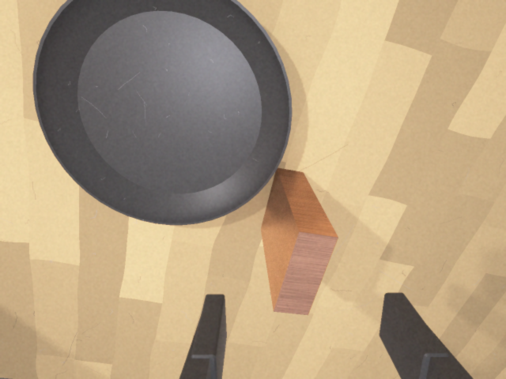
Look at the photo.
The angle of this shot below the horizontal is 64°.
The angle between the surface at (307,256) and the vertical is 90°.
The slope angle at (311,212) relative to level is 90°.
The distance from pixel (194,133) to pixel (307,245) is 0.12 m.
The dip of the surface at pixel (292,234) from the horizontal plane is 90°.
